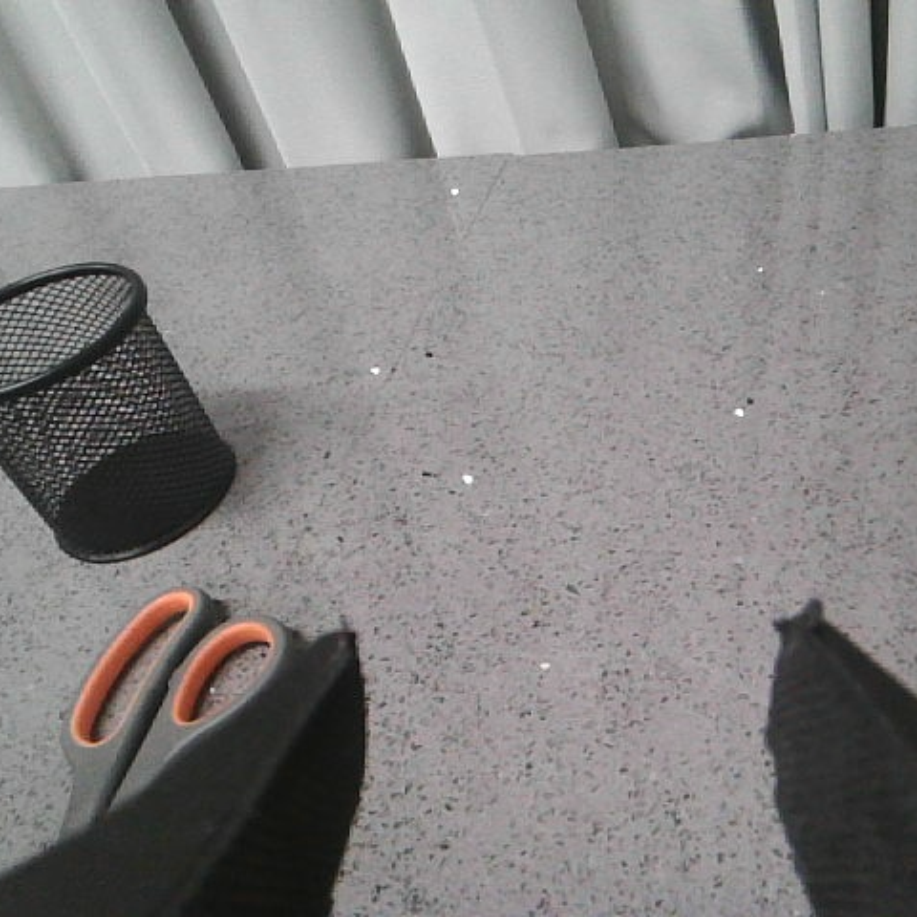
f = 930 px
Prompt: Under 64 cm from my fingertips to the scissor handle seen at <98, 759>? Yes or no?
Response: Yes

